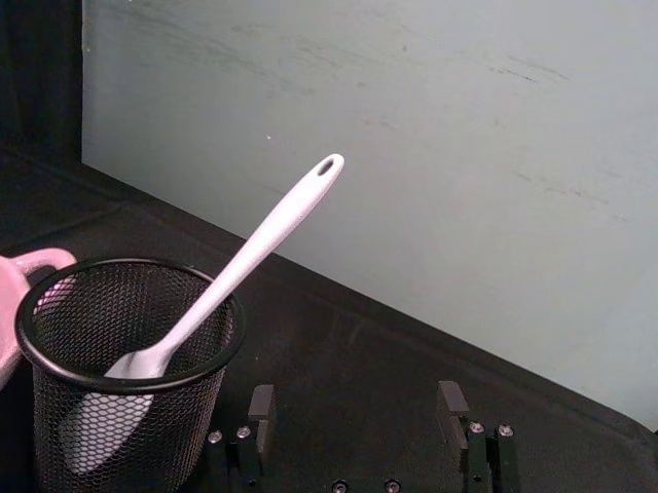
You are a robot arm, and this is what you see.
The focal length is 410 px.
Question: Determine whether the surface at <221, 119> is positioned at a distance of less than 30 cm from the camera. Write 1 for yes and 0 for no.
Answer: 0

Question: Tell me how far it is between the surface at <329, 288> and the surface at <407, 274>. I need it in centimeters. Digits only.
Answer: 36

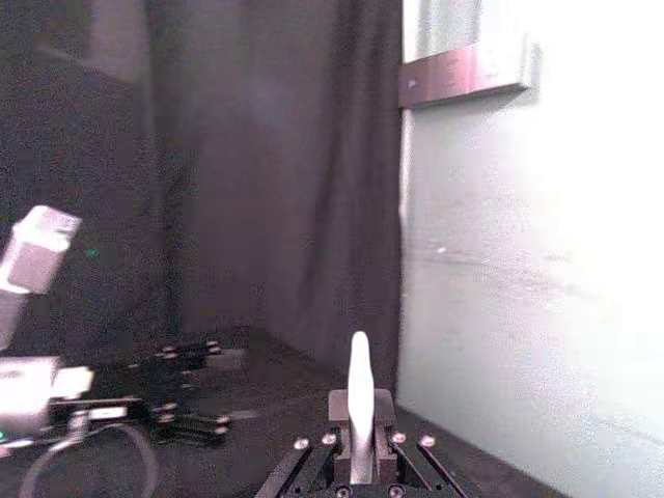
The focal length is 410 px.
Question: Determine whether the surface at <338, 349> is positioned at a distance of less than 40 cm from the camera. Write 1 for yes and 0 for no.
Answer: 0

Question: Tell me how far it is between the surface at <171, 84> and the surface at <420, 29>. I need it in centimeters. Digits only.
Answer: 51

